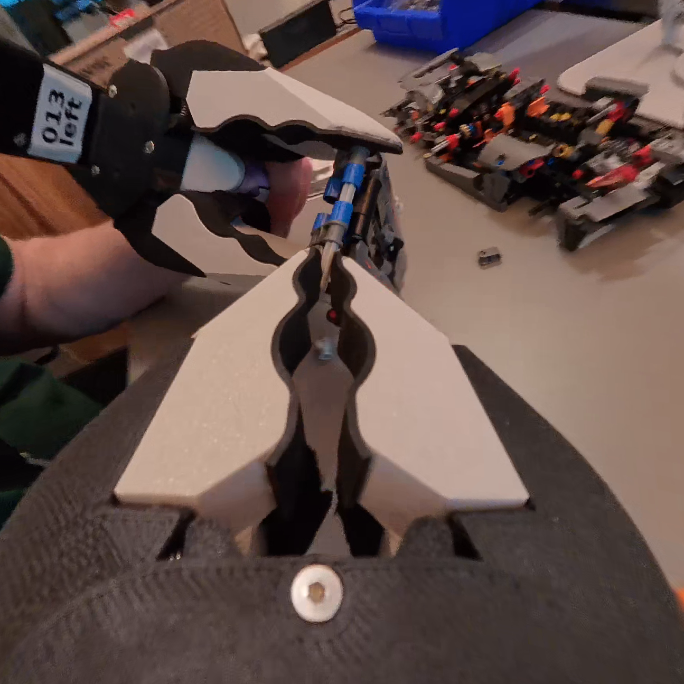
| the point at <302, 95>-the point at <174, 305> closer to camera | the point at <302, 95> |
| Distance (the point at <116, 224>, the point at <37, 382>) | 0.159 meters |
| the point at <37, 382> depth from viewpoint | 0.293 meters |
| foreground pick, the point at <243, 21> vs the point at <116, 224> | the point at <116, 224> |
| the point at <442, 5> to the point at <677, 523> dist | 0.522 meters |
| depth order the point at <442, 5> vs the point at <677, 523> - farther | the point at <442, 5> |
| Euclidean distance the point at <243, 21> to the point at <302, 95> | 1.156 meters |
